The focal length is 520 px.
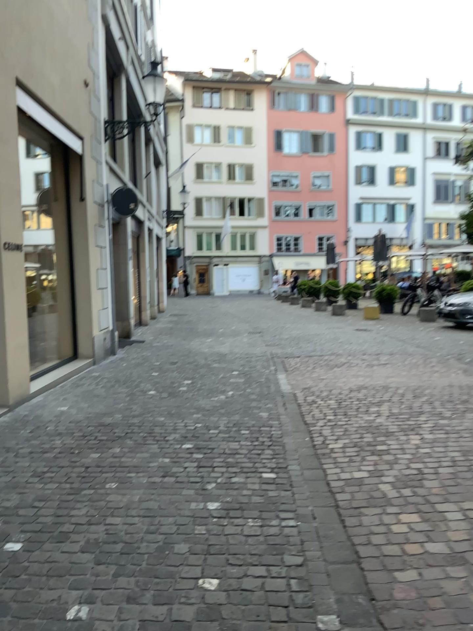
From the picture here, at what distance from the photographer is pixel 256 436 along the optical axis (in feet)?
14.4

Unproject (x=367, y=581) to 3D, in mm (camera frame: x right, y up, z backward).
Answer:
(570, -1183, -2270)

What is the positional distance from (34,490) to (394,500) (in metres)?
2.18

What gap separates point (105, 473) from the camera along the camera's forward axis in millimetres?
3520

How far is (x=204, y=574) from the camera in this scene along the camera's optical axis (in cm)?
234

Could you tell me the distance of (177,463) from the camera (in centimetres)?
373

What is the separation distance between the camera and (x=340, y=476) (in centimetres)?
346

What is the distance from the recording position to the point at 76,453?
154 inches

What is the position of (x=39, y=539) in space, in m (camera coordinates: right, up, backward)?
(-0.99, -1.16, -2.64)

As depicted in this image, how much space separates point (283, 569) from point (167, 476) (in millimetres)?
1298

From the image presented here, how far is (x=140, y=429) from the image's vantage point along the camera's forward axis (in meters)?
4.51

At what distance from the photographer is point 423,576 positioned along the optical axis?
89.7 inches

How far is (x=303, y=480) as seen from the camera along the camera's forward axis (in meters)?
3.42

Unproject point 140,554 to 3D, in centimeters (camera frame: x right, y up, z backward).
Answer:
(-45, -117, -250)

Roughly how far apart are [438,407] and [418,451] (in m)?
1.12
